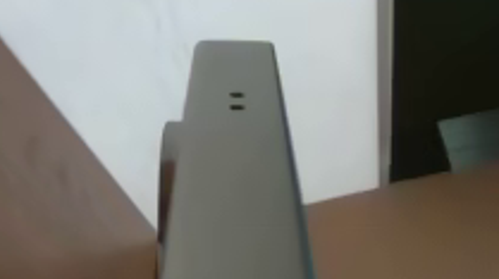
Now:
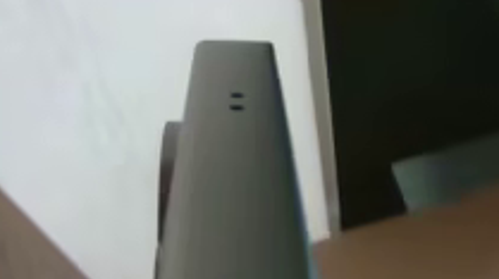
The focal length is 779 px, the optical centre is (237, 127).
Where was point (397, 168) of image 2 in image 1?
[444, 126]
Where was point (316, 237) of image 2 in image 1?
[364, 188]
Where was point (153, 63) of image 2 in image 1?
[224, 3]
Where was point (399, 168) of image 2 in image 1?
[446, 127]
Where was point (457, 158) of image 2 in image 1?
out of view
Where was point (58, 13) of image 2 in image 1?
out of view
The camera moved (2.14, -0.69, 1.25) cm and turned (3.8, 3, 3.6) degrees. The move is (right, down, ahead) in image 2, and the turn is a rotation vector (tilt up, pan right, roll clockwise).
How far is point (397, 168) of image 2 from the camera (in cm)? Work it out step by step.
In image 1: (444, 126)
Lens distortion: small
Corrected for the turn = (444, 126) rotated by (-3.8, -3, -3.6) degrees = (402, 166)
Shift in x = 402 - 397 = 5 px, too small to triangulate
Estimated depth ~ 107.4 cm
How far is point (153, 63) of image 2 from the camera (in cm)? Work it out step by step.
In image 1: (224, 3)
Lens distortion: small
Corrected for the turn = (224, 3) rotated by (-3.8, -3, -3.6) degrees = (177, 58)
Shift in x = 177 - 153 = 24 px
Pixels from centre = 177 - 237 = -60 px
Depth = (focal length * move right - pixels from centre * move ahead) / shift = (779 * 2.14 - (-60) * 1.25) / 24 = (1667.06 - (-75)) / 24 = 1742.06 / 24 = 72.6 cm
